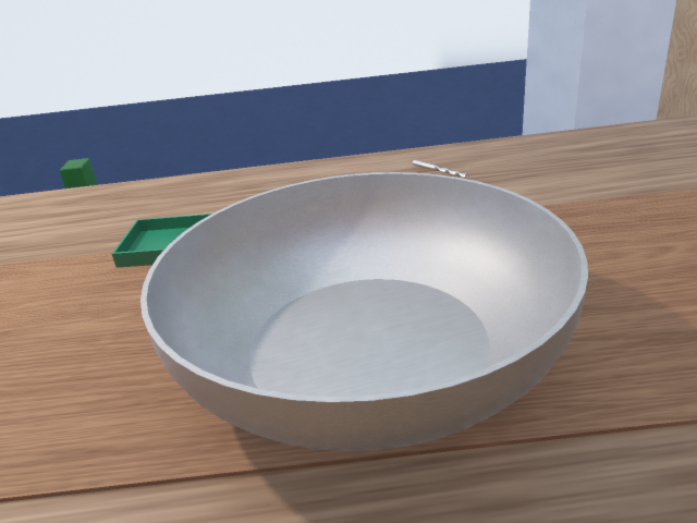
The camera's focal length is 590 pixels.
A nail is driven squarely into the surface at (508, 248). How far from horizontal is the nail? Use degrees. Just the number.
31

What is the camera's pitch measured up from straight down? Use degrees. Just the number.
60

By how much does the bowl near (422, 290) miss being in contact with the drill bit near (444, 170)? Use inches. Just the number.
6.1

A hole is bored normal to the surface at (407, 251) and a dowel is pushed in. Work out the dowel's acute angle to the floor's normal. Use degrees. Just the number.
38

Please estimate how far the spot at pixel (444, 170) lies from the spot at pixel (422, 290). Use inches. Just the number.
8.1

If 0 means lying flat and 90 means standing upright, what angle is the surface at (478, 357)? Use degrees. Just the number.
0

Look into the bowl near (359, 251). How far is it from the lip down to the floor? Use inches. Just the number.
2.1

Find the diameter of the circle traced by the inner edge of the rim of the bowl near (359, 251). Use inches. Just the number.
7.7

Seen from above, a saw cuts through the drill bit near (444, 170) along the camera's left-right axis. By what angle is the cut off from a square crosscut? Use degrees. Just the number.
41

